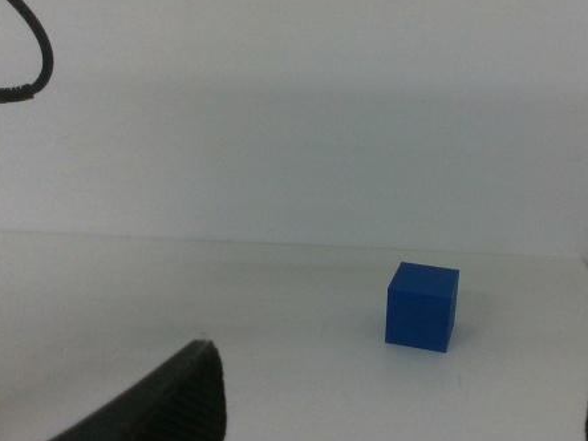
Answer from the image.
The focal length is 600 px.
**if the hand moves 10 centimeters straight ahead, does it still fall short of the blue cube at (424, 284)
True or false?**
True

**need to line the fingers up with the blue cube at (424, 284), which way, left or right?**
Right

